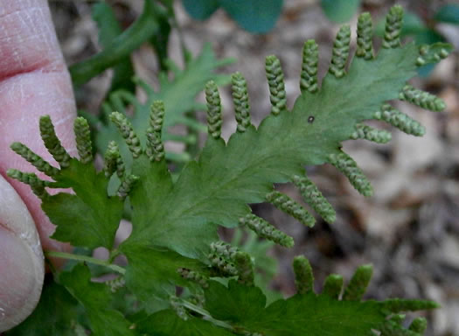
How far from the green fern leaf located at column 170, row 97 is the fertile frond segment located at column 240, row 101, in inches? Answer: 2.2 in
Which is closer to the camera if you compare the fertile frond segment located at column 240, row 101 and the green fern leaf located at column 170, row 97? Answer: The fertile frond segment
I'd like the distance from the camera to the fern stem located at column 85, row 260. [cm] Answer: 10.1 cm
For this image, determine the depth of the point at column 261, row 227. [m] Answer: 0.092 m
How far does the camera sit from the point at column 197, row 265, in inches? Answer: 3.7 in
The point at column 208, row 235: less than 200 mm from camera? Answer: Yes
